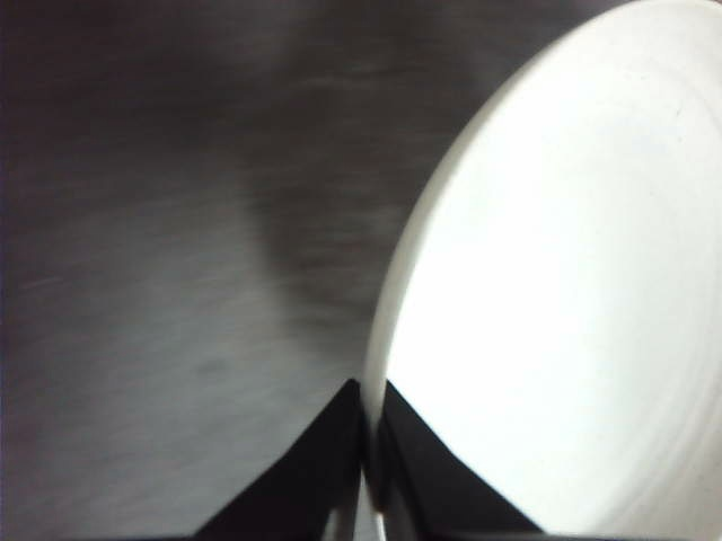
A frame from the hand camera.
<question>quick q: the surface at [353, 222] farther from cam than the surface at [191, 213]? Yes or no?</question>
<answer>yes</answer>
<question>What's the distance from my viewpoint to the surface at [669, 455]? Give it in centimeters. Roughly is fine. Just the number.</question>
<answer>21</answer>
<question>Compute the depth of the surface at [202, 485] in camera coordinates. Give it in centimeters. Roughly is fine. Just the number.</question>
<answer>19</answer>
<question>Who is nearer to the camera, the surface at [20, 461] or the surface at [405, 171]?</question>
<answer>surface at [20, 461]</answer>
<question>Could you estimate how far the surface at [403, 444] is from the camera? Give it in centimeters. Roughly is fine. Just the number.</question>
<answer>9</answer>
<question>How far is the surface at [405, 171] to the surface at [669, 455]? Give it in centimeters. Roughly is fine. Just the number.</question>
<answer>16</answer>
